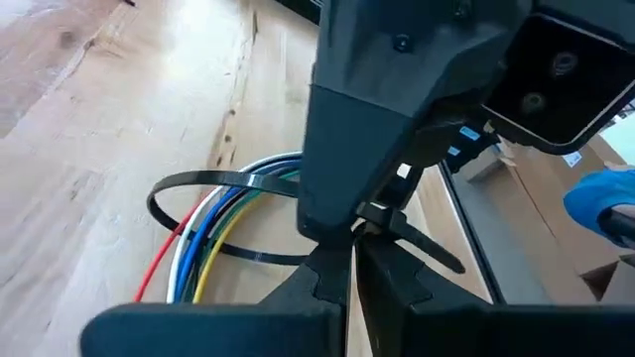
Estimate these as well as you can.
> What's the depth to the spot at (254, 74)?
26.5 centimeters.
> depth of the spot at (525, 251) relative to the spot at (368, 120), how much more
227.6 centimeters.
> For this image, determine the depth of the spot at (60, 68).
16.9 centimeters.
